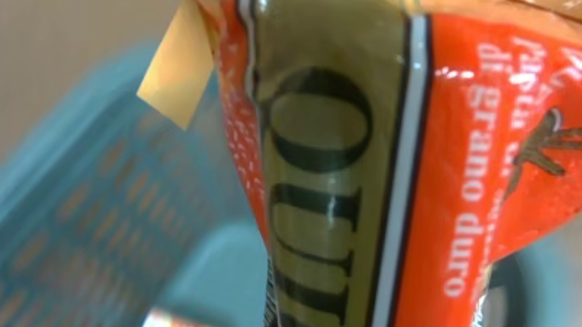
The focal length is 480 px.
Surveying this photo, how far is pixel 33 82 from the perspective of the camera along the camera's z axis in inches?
24.75

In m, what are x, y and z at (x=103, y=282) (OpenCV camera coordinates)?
(-0.143, 0.092, 0.388)

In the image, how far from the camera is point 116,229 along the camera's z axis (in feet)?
1.210

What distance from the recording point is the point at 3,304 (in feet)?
1.010

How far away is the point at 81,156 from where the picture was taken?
0.990 ft

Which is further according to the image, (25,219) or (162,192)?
(162,192)

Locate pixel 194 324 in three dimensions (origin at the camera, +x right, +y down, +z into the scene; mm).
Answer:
(-90, 154, 468)

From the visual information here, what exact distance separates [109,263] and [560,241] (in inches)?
18.79

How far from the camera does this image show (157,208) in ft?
1.310

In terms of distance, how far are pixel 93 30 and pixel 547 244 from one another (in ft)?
2.071

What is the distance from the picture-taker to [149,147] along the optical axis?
34.8 centimetres

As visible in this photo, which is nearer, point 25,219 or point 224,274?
point 25,219

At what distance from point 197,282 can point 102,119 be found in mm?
244

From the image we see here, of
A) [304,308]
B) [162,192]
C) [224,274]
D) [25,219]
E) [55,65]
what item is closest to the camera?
[304,308]

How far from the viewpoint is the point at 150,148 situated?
1.151ft

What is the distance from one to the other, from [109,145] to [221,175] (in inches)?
5.19

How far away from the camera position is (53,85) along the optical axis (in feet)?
2.053

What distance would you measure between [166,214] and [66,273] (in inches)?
3.68

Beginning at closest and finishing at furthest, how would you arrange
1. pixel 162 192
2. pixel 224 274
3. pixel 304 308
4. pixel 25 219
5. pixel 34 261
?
pixel 304 308
pixel 25 219
pixel 34 261
pixel 162 192
pixel 224 274

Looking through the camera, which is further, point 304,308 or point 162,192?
point 162,192

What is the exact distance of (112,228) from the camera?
1.189 feet

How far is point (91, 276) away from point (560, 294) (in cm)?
47.2

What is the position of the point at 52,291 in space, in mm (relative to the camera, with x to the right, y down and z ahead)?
(-158, 86, 340)
